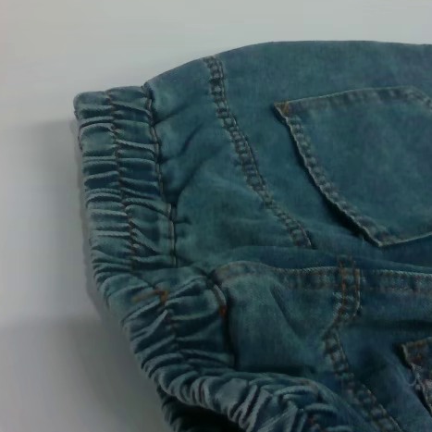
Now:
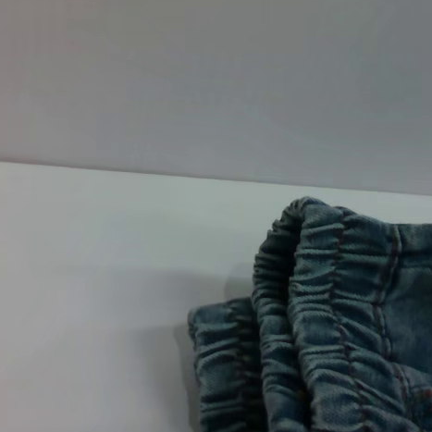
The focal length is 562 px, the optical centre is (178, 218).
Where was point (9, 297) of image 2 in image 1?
out of view
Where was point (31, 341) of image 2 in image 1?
out of view
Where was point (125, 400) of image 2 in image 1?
[53, 168]
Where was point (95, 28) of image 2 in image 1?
out of view
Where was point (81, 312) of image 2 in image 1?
[12, 111]
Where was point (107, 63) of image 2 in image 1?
out of view
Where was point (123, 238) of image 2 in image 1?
[40, 53]
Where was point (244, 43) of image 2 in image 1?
out of view
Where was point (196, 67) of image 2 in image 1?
out of view
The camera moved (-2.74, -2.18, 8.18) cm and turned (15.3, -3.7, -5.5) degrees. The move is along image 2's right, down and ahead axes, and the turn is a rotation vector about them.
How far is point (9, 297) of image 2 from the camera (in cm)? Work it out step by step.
Same point in image 1: out of view, so can't triangulate
Depth by eye: about 24.4 cm
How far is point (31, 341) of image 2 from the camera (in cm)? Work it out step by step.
Same point in image 1: out of view, so can't triangulate
Depth by eye: about 22.9 cm
